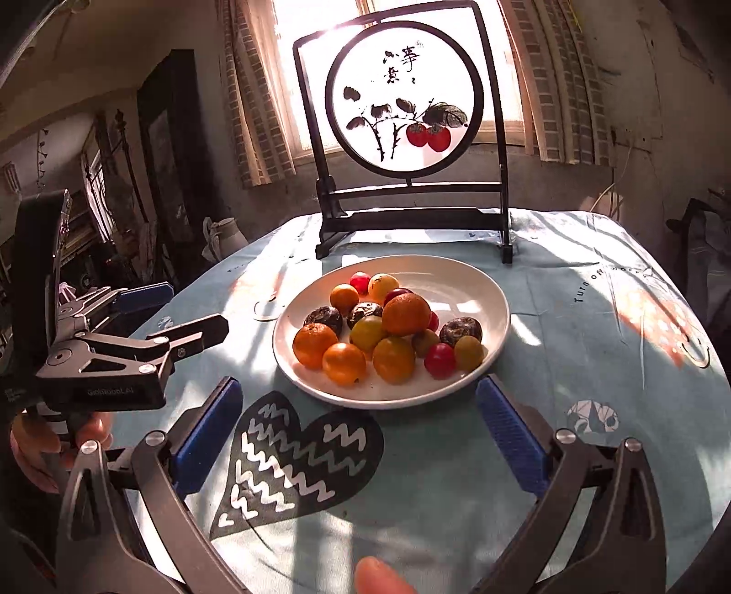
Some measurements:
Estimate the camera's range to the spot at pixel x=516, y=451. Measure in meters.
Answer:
0.07 meters
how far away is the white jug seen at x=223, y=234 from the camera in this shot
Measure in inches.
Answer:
41 inches
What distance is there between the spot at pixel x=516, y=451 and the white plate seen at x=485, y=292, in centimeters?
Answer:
26 centimeters
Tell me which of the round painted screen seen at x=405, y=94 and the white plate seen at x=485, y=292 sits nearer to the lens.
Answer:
the white plate
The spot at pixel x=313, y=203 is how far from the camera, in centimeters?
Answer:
127 centimeters
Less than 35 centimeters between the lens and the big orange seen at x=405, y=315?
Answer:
yes
